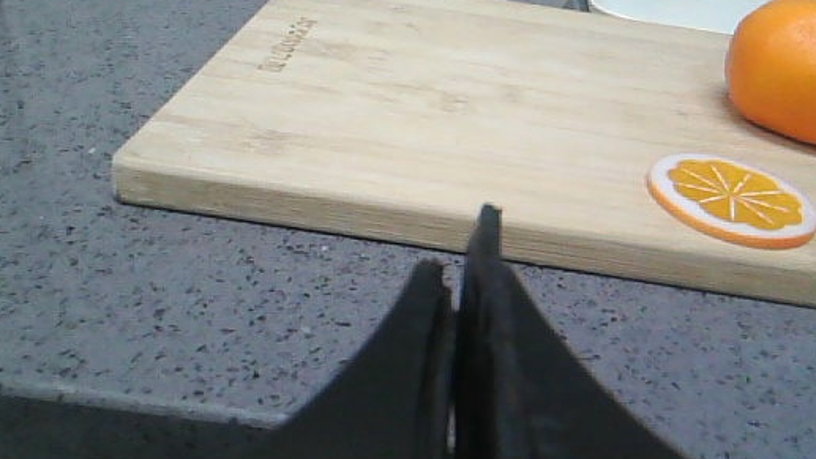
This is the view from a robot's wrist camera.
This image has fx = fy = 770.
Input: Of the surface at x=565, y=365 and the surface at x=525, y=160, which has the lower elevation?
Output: the surface at x=525, y=160
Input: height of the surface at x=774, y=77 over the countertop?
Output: approximately 1.7 inches
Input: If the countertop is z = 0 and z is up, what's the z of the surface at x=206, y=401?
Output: approximately 0.0 inches
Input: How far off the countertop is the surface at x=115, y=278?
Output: approximately 0.0 inches
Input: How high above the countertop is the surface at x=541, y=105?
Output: approximately 0.6 inches
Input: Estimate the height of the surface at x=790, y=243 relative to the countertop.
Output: approximately 0.7 inches
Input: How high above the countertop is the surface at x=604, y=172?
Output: approximately 0.6 inches
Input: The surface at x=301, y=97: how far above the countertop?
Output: approximately 0.6 inches
